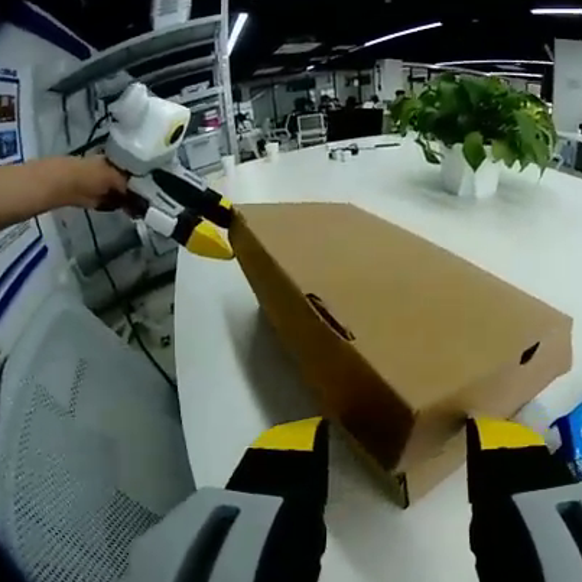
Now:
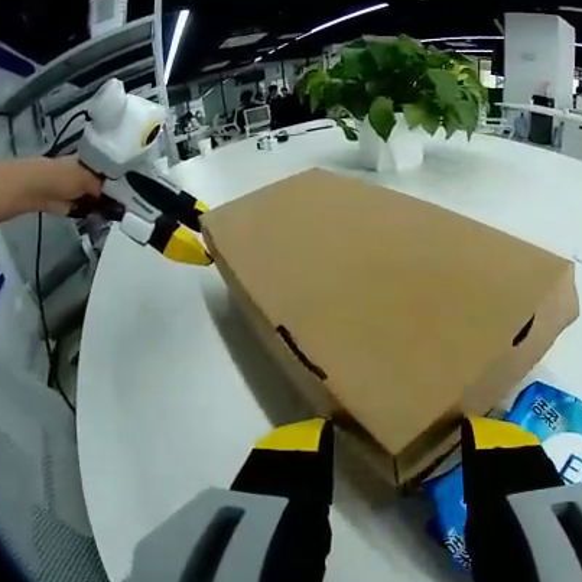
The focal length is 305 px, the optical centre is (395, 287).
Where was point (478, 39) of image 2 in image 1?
[528, 63]
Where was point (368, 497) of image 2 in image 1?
hidden
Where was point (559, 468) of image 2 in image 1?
out of view
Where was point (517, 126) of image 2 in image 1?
[564, 154]
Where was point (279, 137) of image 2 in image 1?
[351, 150]
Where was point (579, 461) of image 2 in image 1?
out of view
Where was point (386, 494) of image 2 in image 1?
hidden
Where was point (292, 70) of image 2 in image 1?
[343, 81]
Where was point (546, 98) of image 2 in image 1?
out of view
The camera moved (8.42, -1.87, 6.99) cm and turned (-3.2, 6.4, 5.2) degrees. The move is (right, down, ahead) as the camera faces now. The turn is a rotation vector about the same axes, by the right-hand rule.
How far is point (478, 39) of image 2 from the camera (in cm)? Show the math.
In image 1: (528, 63)
Lens distortion: too large to triangulate
Estimated depth: about 447.5 cm
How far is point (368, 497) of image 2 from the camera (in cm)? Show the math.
In image 1: hidden, so can't triangulate
Estimated depth: about 14.7 cm
